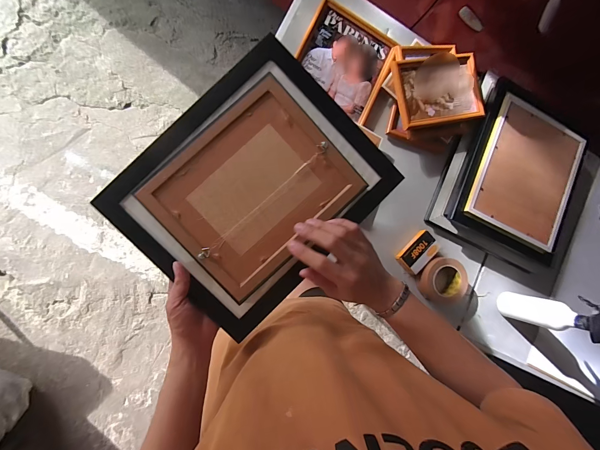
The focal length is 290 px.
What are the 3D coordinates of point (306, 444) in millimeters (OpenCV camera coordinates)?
(6, 190, 250)

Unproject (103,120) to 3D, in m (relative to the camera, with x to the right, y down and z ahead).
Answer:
(-0.876, -0.466, 1.284)

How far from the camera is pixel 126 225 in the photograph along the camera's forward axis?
41.4 cm

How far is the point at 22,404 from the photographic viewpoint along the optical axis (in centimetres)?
113.4

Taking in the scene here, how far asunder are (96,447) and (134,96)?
1.58m

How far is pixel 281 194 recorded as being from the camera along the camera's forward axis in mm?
419

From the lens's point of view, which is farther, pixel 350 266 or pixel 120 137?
pixel 120 137

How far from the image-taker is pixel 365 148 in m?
0.44

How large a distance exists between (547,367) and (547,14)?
3.951 ft

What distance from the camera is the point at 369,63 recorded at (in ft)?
2.46

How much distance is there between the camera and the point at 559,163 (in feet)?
2.49

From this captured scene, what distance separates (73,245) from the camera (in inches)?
49.09

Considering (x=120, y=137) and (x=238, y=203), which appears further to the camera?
(x=120, y=137)

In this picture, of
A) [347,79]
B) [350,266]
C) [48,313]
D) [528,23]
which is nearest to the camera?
[350,266]

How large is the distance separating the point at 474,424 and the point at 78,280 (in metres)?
1.48

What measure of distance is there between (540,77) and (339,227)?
3.861 ft

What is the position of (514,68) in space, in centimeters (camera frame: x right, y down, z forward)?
(82.0, -59.8, 109.8)

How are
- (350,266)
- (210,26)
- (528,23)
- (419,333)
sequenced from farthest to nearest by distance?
(210,26) > (528,23) > (419,333) > (350,266)

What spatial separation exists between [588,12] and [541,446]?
1205mm

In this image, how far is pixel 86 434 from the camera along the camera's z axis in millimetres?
1242

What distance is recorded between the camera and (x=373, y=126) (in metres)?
0.76

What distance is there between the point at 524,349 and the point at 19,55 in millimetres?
2194

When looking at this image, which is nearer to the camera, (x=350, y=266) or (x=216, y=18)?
(x=350, y=266)
